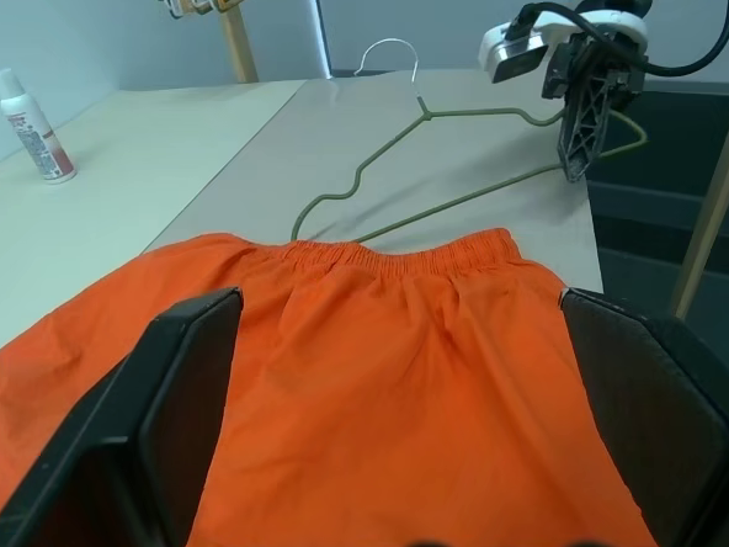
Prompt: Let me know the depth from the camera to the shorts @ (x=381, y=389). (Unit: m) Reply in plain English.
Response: Looking through the camera, the shorts @ (x=381, y=389) is about 0.269 m away.

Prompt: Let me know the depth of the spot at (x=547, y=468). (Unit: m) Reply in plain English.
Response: Looking through the camera, the spot at (x=547, y=468) is about 0.220 m away.

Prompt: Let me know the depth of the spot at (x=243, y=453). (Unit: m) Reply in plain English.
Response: Looking through the camera, the spot at (x=243, y=453) is about 0.250 m away.

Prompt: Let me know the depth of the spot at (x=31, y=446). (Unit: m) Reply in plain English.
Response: Looking through the camera, the spot at (x=31, y=446) is about 0.277 m away.

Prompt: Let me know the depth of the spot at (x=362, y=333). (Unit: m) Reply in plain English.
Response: Looking through the camera, the spot at (x=362, y=333) is about 0.302 m away.

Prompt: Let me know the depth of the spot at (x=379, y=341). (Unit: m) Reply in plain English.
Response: Looking through the camera, the spot at (x=379, y=341) is about 0.295 m away.

